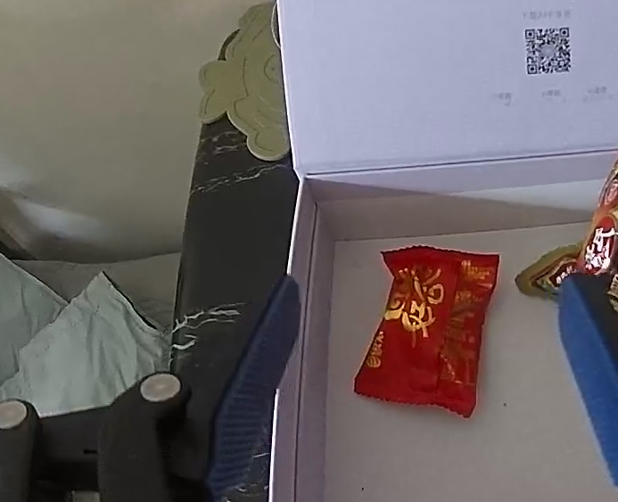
Of point column 259, row 390 and point column 32, row 64, the one nearer the lens is point column 259, row 390.
Of the pair point column 517, row 429 and point column 553, row 226, the one farther out is point column 553, row 226.
Point column 414, row 364 has a depth from the camera of 22.7 centimeters.
